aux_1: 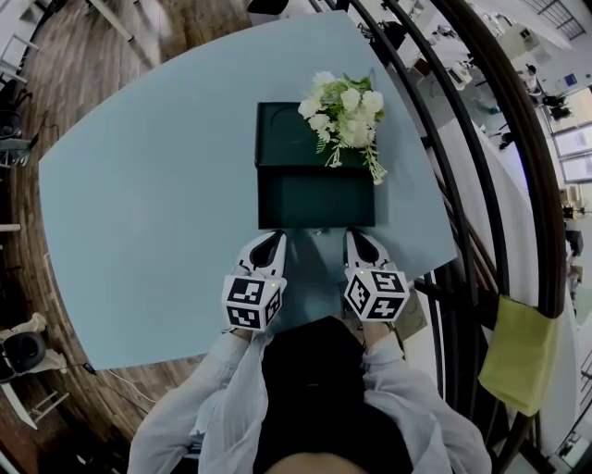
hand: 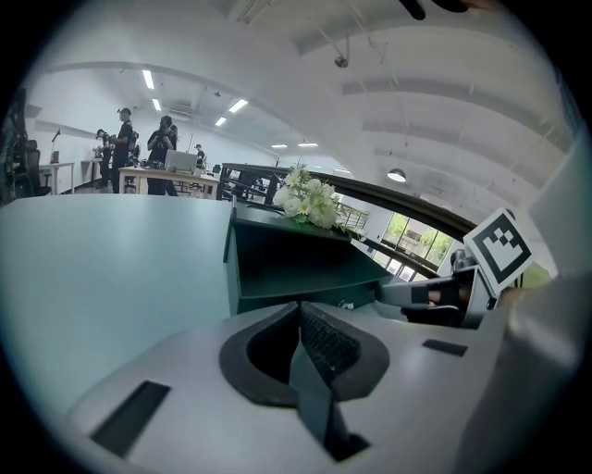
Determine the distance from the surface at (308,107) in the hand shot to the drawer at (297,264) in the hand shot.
Roughly 3293 millimeters
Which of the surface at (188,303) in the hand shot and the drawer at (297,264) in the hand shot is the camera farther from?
The drawer at (297,264) in the hand shot
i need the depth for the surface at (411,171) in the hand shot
Roughly 3653 millimeters
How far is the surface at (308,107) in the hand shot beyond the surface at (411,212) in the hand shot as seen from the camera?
Roughly 1787 millimeters
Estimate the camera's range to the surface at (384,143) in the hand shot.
Roughly 3305 millimeters
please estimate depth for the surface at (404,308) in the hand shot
Roughly 134 millimeters
